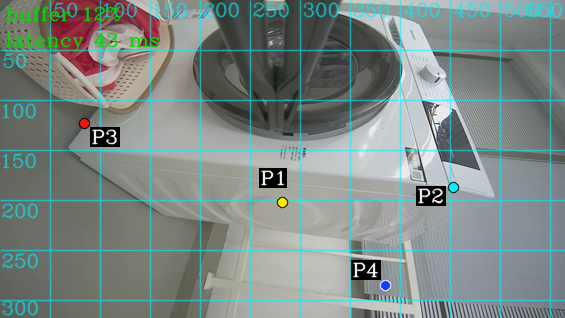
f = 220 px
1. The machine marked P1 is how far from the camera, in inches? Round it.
21
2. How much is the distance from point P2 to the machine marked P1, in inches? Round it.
14
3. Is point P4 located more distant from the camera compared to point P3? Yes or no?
yes
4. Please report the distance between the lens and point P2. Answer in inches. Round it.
15
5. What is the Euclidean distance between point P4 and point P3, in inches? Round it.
54
